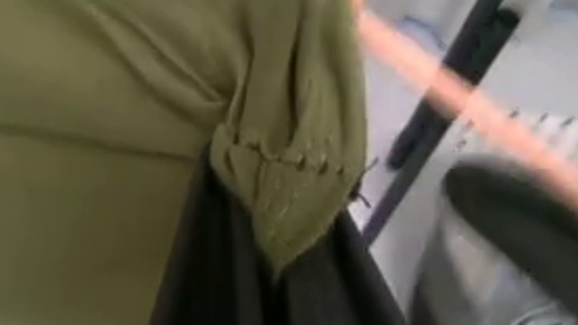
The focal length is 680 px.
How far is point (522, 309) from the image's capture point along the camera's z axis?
80.0 cm

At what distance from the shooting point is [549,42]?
1.75 metres

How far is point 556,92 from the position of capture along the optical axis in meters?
1.67

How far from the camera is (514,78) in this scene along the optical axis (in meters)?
1.67

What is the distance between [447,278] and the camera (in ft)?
3.22

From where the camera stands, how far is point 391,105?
59.67 inches
